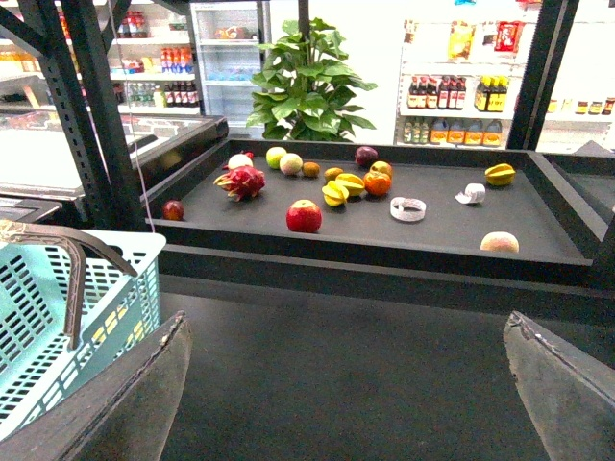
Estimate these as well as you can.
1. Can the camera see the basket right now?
Yes
